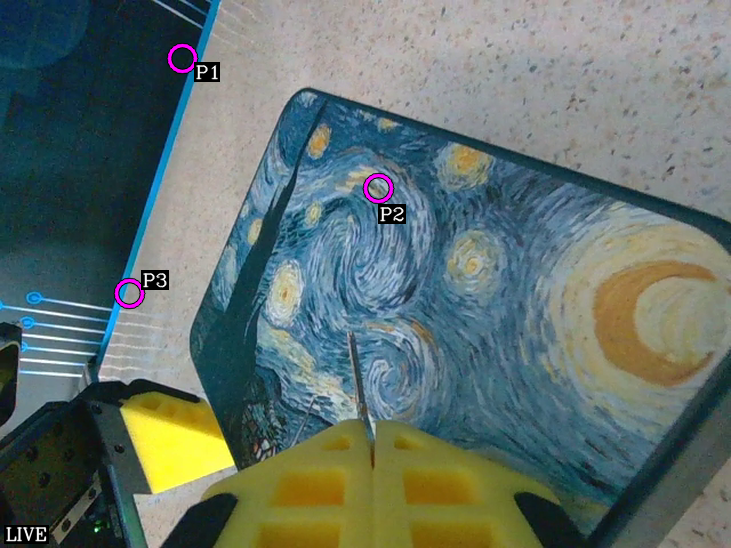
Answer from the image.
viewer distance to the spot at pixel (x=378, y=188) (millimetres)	126
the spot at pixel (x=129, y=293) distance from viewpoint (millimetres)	580
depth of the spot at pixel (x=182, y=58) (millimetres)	630
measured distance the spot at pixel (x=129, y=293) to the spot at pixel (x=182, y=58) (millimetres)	340
